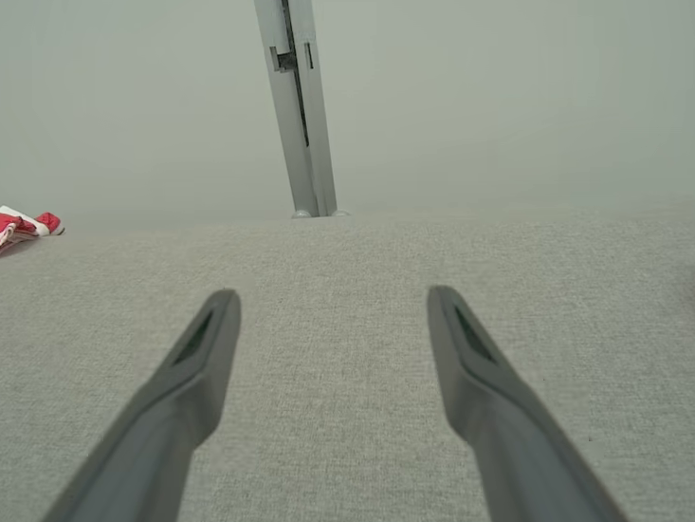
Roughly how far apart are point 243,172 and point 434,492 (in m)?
0.67

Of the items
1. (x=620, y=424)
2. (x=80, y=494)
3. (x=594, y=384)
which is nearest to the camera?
(x=80, y=494)

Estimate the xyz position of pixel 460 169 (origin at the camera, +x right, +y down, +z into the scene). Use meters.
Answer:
(0.175, -0.142, 0.740)

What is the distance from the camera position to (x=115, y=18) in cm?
67.7

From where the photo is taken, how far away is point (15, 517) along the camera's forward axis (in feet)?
0.68

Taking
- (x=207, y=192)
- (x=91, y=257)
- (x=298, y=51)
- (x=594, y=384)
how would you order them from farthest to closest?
(x=207, y=192)
(x=298, y=51)
(x=91, y=257)
(x=594, y=384)

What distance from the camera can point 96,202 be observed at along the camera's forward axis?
0.84 meters

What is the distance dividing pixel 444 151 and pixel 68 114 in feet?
2.05

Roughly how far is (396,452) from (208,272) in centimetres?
22.6

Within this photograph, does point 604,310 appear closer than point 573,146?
Yes

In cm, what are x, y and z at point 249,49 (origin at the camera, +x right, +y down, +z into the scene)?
(-14.5, -31.6, 68.9)

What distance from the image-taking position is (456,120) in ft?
2.31

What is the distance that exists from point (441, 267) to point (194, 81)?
556 millimetres

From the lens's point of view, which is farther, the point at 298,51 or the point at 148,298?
the point at 298,51

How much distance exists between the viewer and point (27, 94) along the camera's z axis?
744mm

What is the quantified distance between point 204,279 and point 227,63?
0.46m

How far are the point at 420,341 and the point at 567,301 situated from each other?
0.332 feet

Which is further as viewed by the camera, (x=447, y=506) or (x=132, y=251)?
(x=132, y=251)

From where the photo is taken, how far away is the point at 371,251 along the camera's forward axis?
0.39 meters

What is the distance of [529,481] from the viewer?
0.07 meters

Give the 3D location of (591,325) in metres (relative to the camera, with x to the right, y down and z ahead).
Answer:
(0.144, 0.038, 0.284)

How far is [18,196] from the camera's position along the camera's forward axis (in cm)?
84.3

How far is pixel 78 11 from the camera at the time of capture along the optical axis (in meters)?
0.68
